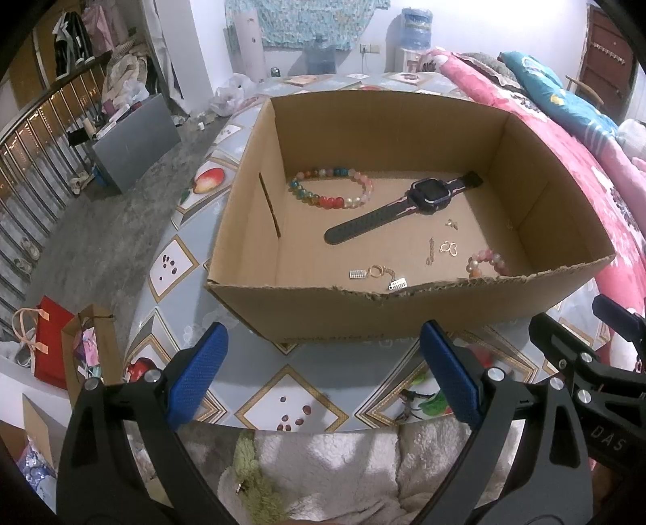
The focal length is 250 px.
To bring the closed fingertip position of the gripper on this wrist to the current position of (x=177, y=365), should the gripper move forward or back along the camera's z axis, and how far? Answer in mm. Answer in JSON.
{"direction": "back", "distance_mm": 58}

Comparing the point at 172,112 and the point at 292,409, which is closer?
the point at 292,409

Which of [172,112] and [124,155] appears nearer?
[124,155]

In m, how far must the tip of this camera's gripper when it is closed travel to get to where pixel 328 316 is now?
0.004

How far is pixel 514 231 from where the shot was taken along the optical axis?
0.243m

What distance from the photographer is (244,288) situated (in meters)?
0.105

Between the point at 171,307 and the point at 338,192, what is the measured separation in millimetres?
228

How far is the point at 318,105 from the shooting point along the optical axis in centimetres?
23.1

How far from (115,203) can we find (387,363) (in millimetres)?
1655

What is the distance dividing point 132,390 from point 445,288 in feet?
0.430

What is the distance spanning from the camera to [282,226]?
264mm

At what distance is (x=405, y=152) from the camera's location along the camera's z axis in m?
0.279

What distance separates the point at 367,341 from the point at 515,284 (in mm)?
125

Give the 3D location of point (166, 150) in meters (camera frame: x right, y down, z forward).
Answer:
(-1.049, -0.708, 1.279)

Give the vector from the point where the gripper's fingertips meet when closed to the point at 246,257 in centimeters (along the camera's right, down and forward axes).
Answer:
(-4.9, -3.5, 2.2)

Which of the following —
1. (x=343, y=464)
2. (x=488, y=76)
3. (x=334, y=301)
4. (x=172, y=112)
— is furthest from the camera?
(x=172, y=112)

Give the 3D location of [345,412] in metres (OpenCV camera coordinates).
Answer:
(0.016, 0.122, 0.167)

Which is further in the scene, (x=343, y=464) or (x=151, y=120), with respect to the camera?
(x=151, y=120)

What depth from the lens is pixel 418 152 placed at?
10.96 inches

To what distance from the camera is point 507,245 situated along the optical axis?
234 mm

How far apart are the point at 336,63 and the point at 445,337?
232.7 cm

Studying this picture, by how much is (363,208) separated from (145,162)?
5.163 feet

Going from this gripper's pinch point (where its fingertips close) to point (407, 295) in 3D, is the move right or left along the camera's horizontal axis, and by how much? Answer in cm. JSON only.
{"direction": "right", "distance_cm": 3.8}

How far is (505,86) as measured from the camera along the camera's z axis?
48.1 cm

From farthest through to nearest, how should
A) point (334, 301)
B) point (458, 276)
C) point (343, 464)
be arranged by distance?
1. point (458, 276)
2. point (343, 464)
3. point (334, 301)

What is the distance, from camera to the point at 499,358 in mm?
173

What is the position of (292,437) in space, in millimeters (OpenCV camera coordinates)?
(-30, 166, 184)
